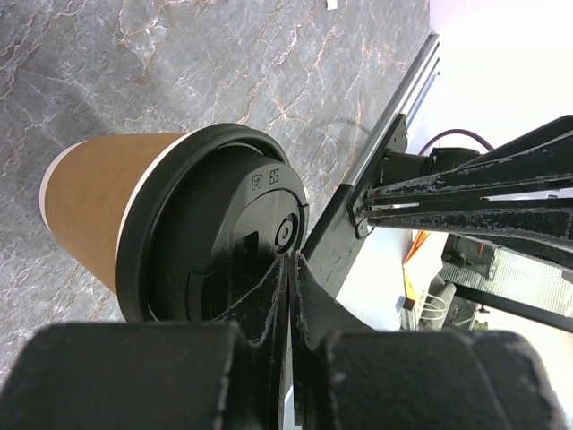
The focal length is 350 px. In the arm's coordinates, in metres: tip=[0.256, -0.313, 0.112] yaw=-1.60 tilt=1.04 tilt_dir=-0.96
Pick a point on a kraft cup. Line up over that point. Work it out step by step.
Kraft cup: pixel (92, 183)
Going straight down, the gripper lands at: (142, 213)
Error right in the picture ~ -0.050 m
Error up in the picture ~ 0.037 m
Picture right, in the arm's axes = (cos(yaw), sin(yaw)) = (cos(-1.60), sin(-1.60)) = (-0.029, -1.000)
Picture up, in the arm's axes = (-sin(yaw), cos(yaw)) = (1.000, -0.029)
Move = error right * picture right + error up * picture up = -0.050 * (-0.029, -1.000) + 0.037 * (1.000, -0.029) = (0.038, 0.049) m
New position = tip + move = (0.256, -0.313) + (0.038, 0.049) = (0.294, -0.264) m
Distance to move = sqrt(0.038**2 + 0.049**2) = 0.062 m
Lined up before the move (within 0.02 m)? 0.062 >= 0.02, so no
